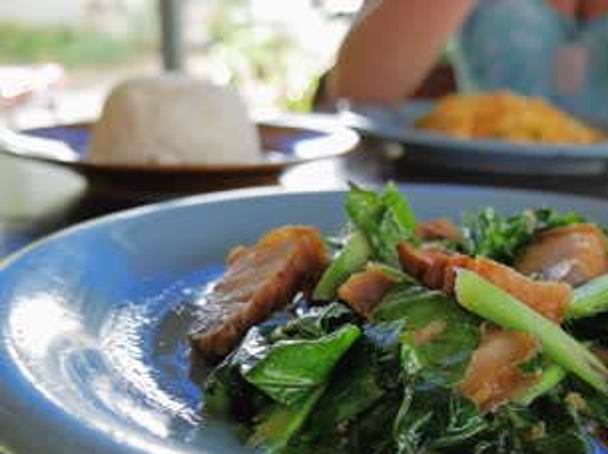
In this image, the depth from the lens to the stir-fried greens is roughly 0.422m.
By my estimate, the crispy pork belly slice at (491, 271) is 0.441m from the camera.
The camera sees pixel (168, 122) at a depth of 0.746m.
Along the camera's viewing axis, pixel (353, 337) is 0.426m out.
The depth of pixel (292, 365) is 0.413m.
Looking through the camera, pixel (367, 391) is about 0.412m away.
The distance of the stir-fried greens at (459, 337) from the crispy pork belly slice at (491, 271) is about 0.029m.
